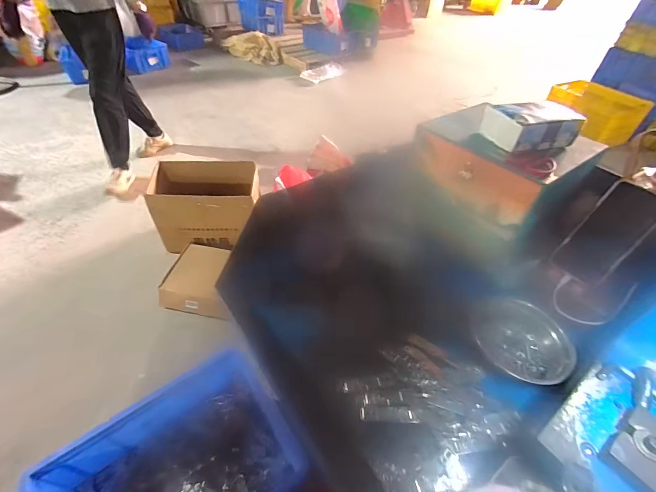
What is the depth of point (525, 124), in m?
0.537
